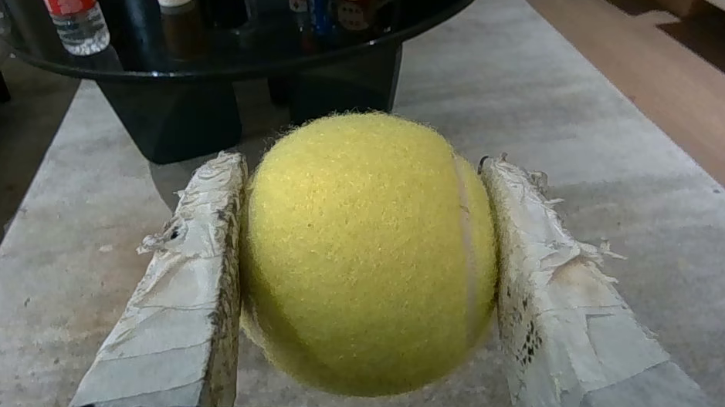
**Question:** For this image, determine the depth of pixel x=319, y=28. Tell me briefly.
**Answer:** The distance between the lens and pixel x=319, y=28 is 720 mm.

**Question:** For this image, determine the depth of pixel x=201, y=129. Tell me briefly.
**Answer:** The distance between the lens and pixel x=201, y=129 is 1157 mm.

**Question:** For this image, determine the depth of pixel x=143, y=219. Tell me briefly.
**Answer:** The distance between the lens and pixel x=143, y=219 is 1053 mm.

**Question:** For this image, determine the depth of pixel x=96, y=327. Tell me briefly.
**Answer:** The distance between the lens and pixel x=96, y=327 is 857 mm.

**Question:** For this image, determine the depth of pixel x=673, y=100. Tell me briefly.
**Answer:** The distance between the lens and pixel x=673, y=100 is 1357 mm.

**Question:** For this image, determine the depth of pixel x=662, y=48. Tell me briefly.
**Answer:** The distance between the lens and pixel x=662, y=48 is 1554 mm.

